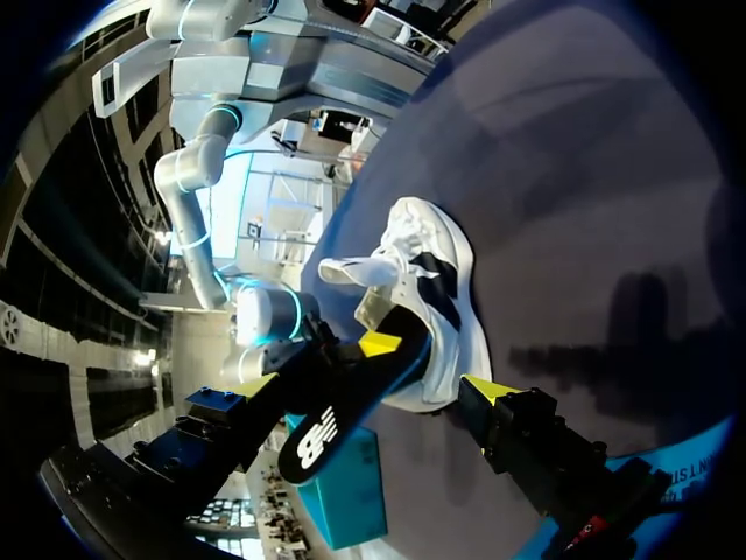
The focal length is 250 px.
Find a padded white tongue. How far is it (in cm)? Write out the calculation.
Location: (368, 273)
Endpoints: (318, 273), (398, 273)
Size in pixels = 398 − 318 = 80 px
Actual size ≈ 8.3 cm
Depth = focal length × actual size / size in pixels = 250 × 8.3 / 80 = 25.9 cm
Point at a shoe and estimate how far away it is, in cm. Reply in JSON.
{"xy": [417, 271], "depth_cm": 26.9}
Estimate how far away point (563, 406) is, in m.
0.157
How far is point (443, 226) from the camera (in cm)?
28.9
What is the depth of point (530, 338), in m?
0.205
